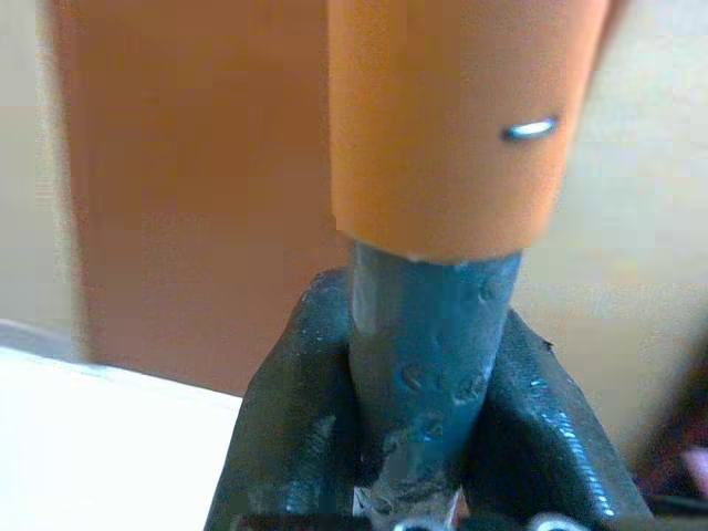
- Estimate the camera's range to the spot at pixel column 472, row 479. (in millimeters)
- 69 mm
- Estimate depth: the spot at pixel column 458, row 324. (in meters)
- 0.056 m
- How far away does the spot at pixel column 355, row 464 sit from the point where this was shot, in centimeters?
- 6.9 cm
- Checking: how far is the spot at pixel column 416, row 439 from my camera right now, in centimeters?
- 6.3 cm
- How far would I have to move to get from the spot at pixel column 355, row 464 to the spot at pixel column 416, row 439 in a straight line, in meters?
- 0.012 m
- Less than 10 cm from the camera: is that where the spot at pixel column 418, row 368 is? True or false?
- True
